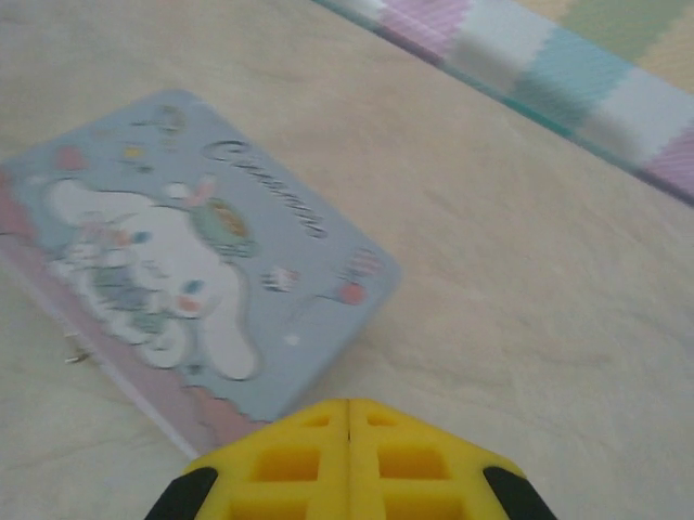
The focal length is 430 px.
The range from the camera to pixel <254, 131> is 34.8 centimeters.
Comparing how far pixel <31, 207> and pixel <394, 210> are from the camera, the nearer is pixel <31, 207>.
The camera is separated from pixel <308, 414> by 8.3 centimeters.
Of pixel <387, 348> and pixel <215, 159>, the lower depth value goes to pixel <215, 159>.
From the lens, pixel <329, 355> is about 18.7 centimeters away.
The distance from pixel <394, 210> to pixel <308, 414> is 27.5 centimeters.
